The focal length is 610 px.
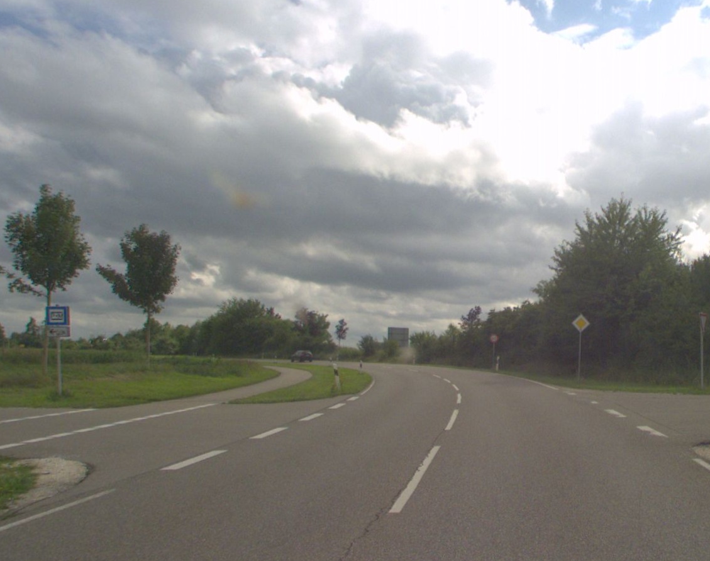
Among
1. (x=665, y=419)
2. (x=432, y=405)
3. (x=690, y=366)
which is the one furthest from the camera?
(x=690, y=366)

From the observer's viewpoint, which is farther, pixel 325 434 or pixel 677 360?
pixel 677 360

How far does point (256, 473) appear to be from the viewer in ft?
26.6

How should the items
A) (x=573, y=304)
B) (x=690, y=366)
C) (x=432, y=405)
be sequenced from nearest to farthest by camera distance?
(x=432, y=405), (x=690, y=366), (x=573, y=304)

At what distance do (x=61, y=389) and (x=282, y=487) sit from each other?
1687cm

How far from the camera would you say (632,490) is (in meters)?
5.63

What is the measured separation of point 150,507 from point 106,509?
0.56 metres

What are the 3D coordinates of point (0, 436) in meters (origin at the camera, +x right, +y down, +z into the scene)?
(-6.57, 3.08, 13.70)

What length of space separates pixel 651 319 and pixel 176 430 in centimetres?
2128

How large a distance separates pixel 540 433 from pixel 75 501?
22.0ft

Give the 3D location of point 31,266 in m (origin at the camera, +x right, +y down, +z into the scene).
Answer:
(-10.60, -0.30, 24.71)

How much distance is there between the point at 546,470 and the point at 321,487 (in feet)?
8.72

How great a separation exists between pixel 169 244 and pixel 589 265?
2114 centimetres

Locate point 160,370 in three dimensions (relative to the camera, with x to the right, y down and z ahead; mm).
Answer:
(-9107, 4525, 33427)

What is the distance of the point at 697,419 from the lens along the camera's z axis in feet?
36.4

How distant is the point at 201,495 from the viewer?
7025mm

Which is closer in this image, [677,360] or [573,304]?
[677,360]

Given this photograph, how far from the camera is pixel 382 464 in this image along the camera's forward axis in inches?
315

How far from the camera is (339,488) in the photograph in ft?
22.1

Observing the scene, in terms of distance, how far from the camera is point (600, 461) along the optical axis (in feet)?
23.9

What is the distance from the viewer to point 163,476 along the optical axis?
8314 mm

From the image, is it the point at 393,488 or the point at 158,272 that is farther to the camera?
the point at 158,272

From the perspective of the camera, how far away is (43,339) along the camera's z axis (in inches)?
997
